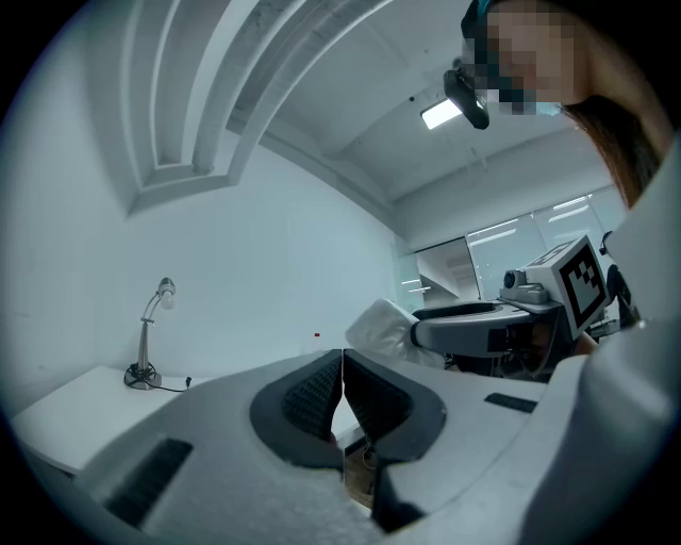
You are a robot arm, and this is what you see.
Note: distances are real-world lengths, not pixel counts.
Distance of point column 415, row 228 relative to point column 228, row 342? Roughly 299.9 cm
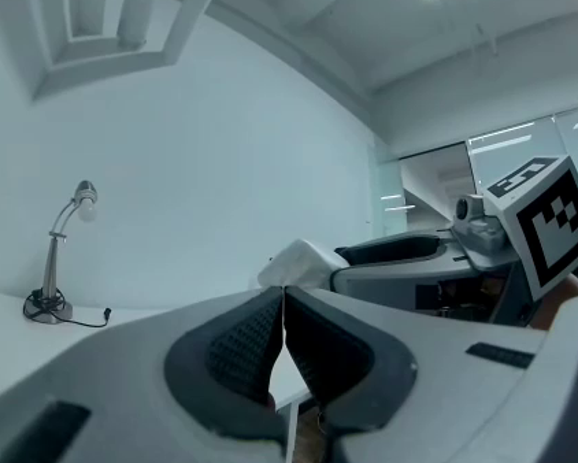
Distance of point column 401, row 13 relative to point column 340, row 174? Roughly 204.2 cm
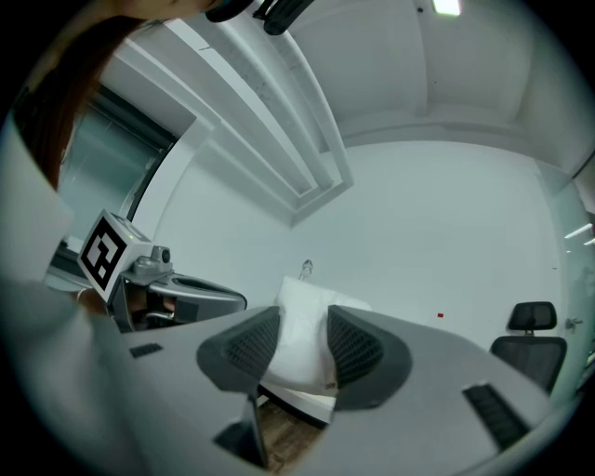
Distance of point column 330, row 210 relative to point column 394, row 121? Roughly 152.1 cm
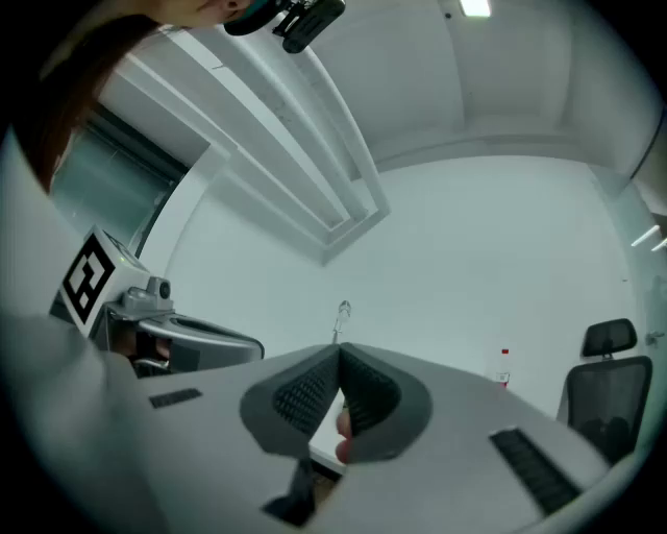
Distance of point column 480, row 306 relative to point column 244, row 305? Roughly 120.5 cm
